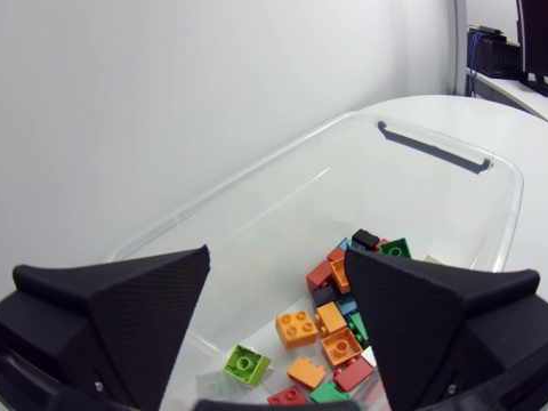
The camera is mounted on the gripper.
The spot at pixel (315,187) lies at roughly 9.8 inches from the camera.
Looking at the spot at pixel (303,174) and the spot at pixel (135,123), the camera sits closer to the spot at pixel (303,174).
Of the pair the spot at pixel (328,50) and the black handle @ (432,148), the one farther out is the spot at pixel (328,50).
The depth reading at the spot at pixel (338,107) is 24.8 inches.
